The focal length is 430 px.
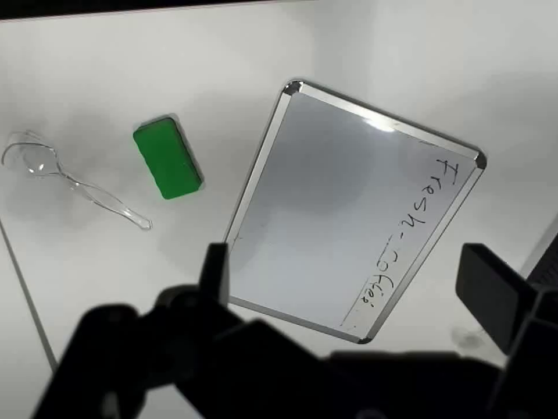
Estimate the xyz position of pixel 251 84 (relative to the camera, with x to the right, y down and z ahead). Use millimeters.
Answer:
(-35, -155, 526)

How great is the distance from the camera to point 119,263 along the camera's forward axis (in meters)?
0.654

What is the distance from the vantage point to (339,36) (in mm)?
500

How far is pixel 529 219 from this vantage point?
60.1cm

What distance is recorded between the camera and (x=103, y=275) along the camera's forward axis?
66.7cm

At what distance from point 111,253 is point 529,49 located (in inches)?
24.29

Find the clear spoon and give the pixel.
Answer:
[74,184]

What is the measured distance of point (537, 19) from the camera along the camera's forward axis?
488mm

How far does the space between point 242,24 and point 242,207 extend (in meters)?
0.237

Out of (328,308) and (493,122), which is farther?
(328,308)

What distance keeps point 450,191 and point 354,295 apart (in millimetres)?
213

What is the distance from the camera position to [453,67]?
51.2cm

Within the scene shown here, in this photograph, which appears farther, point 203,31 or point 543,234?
point 543,234

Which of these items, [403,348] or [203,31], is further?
[403,348]

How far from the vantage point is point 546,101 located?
528 mm

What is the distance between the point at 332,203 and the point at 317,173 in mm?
52

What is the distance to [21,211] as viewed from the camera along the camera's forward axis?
24.39 inches

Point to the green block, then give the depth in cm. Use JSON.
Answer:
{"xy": [168, 160], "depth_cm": 55.6}

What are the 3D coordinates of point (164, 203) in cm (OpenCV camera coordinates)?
(-16.5, -0.8, 60.5)
